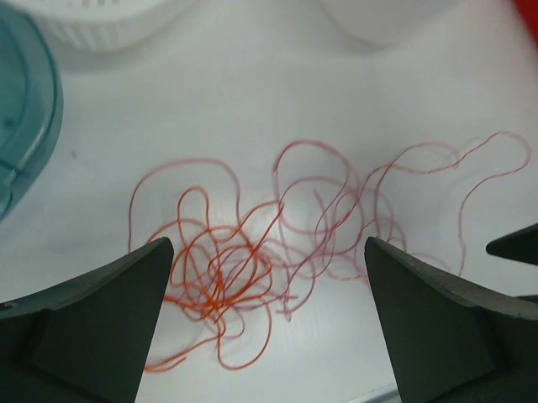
Are the robot's fingers to the left of the white basket at (90, 24)? True or false? false
Considering only the image's vertical axis, to reach the teal container at (30, 87), which way does the white basket at (90, 24) need to move? down
Lateral alignment with the teal container at (30, 87): which direction should the gripper move? left
i'm wondering: would 29 cm forward leave the fingertips short of the white basket at (90, 24)? True or false? false
Would the gripper fingertips overshoot the teal container at (30, 87) given a forward move of 7 cm? True or false? false
